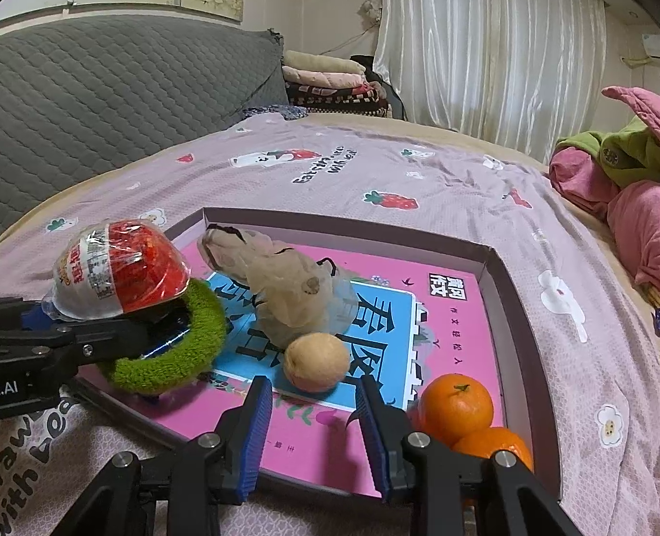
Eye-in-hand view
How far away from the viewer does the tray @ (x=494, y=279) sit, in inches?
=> Roughly 8.8 inches.
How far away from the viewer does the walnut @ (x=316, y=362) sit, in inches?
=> Roughly 5.2 inches.
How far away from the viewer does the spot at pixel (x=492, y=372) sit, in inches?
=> Roughly 6.1 inches.
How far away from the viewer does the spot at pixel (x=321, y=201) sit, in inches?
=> Roughly 15.2 inches.
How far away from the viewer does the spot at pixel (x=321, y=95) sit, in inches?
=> Roughly 64.0 inches.
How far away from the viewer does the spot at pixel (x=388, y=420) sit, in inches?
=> Roughly 3.3 inches.
